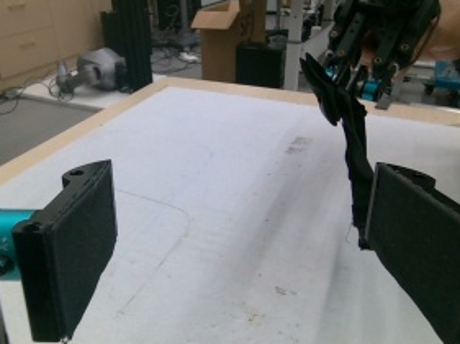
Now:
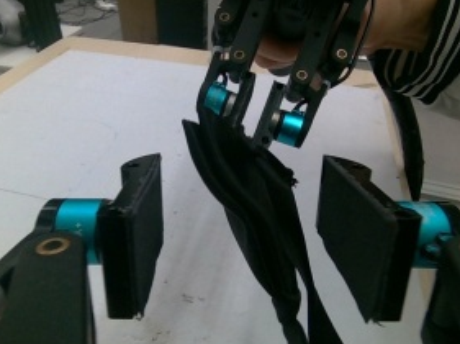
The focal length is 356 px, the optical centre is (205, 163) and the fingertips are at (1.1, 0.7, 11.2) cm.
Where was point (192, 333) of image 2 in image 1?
[285, 319]
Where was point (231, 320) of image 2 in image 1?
[322, 313]
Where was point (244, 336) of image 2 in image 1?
[334, 328]
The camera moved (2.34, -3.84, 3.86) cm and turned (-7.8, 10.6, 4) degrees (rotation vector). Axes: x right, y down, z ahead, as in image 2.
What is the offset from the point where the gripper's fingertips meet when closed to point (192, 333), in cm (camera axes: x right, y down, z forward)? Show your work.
In image 1: (285, 319)
Lens distortion: small
Without the rotation = (285, 319) rotated by (7.8, -10.6, -4) degrees = (224, 258)
Disparity in y = 258 - 333 = -75 px
Pixels from centre = 258 - 163 = 95 px
Depth = (focal length * move down - pixels from centre * move ahead) / disparity = (356 * (-3.84) - 95 * 3.86) / (-75) = (-1367.04 - 366.7) / (-75) = -1733.74 / (-75) = 23.1 cm
Right of the camera = (x - centre x) * depth / focal length = (192 - 205) * 23.1 / 356 = -0.8 cm
Down from the camera = (y - centre y) * depth / focal length = (333 - 163) * 23.1 / 356 = 11.0 cm
Offset = (right, down, depth) - fingertips = (-0.8, 11.0, 23.1) - (1.1, 0.7, 11.2) = (-1.9, 10.3, 11.9) cm
If I closed now, would that point be between the fingertips? no
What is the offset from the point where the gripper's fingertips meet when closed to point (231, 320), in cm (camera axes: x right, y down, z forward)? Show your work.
In image 1: (322, 313)
Lens distortion: small
Without the rotation = (322, 313) rotated by (7.8, -10.6, -4) degrees = (257, 248)
Disparity in y = 248 - 320 = -72 px
Pixels from centre = 248 - 163 = 85 px
Depth = (focal length * move down - pixels from centre * move ahead) / disparity = (356 * (-3.84) - 85 * 3.86) / (-72) = (-1367.04 - 328.1) / (-72) = -1695.14 / (-72) = 23.5 cm
Right of the camera = (x - centre x) * depth / focal length = (231 - 205) * 23.5 / 356 = 1.7 cm
Down from the camera = (y - centre y) * depth / focal length = (320 - 163) * 23.5 / 356 = 10.4 cm
Offset = (right, down, depth) - fingertips = (1.7, 10.4, 23.5) - (1.1, 0.7, 11.2) = (0.6, 9.7, 12.3) cm
If I closed now, would that point be between the fingertips? no
